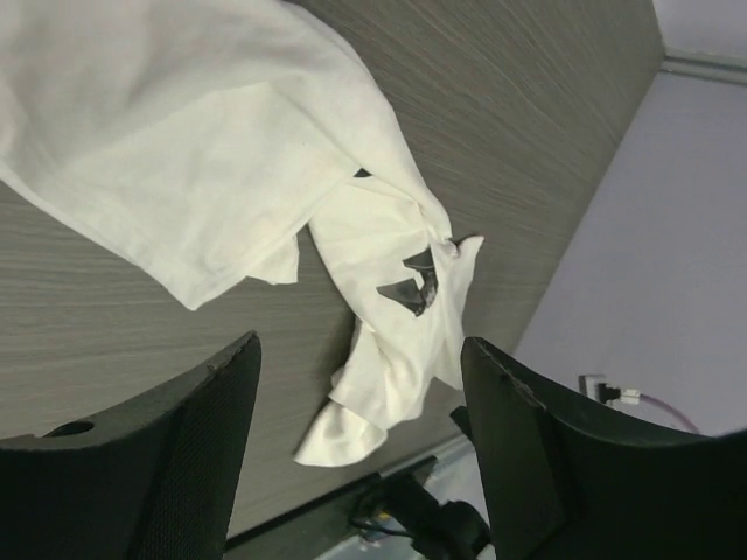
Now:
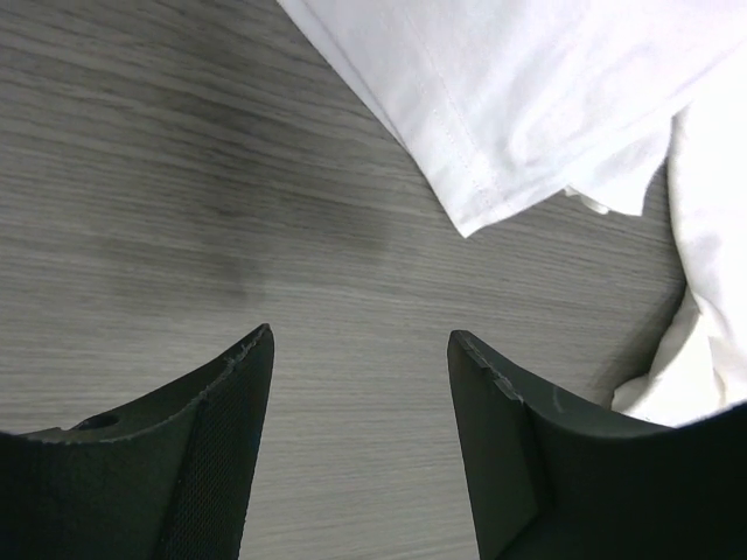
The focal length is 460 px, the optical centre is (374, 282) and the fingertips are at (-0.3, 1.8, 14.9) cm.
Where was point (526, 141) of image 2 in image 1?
[215, 260]
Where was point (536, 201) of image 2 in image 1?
[229, 287]
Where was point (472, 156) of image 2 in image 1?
[186, 270]
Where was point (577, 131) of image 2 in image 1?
[242, 251]
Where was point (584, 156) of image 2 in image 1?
[250, 262]
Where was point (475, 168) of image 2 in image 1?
[190, 275]
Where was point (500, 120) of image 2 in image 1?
[198, 251]
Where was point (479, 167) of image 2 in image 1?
[192, 275]
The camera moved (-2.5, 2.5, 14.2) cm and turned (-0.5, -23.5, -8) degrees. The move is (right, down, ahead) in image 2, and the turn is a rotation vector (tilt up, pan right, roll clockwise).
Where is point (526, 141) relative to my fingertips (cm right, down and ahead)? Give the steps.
Same point in image 1: (215, 260)
Lens distortion: small
Without the rotation = (215, 260) rotated by (0.5, 23.5, 8) degrees = (414, 249)
Parallax in x = 414 − 526 = -112 px
Pixels from centre = 414 − 374 = 40 px
Depth = (focal length × move right − pixels from centre × move ahead) ÷ parallax = (460 × (-2.5) − 40 × 14.2) ÷ (-112) = (-1150 − 568) ÷ (-112) = -1718 ÷ (-112) = 15.3 cm
Right of the camera = (x − centre x) × depth ÷ focal length = (526 − 374) × 15.3 ÷ 460 = 5.1 cm
Down from the camera = (y − centre y) × depth ÷ focal length = (141 − 282) × 15.3 ÷ 460 = -4.7 cm
Offset = (right, down, depth) − fingertips = (5.1, -4.7, 15.3) − (-0.3, 1.8, 14.9) = (5.4, -6.5, 0.4) cm
Between the fingers? no
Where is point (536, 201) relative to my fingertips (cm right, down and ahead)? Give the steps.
Same point in image 1: (229, 287)
Lens distortion: small
Without the rotation = (229, 287) rotated by (0.5, 23.5, 8) degrees = (423, 276)
Parallax in x = 423 − 536 = -113 px
Pixels from centre = 423 − 374 = 49 px
Depth = (focal length × move right − pixels from centre × move ahead) ÷ parallax = (460 × (-2.5) − 49 × 14.2) ÷ (-113) = (-1150 − 695.8) ÷ (-113) = -1845.8 ÷ (-113) = 16.3 cm
Right of the camera = (x − centre x) × depth ÷ focal length = (536 − 374) × 16.3 ÷ 460 = 5.7 cm
Down from the camera = (y − centre y) × depth ÷ focal length = (201 − 282) × 16.3 ÷ 460 = -2.9 cm
Offset = (right, down, depth) − fingertips = (5.7, -2.9, 16.3) − (-0.3, 1.8, 14.9) = (6.0, -4.7, 1.4) cm
Between the fingers? no
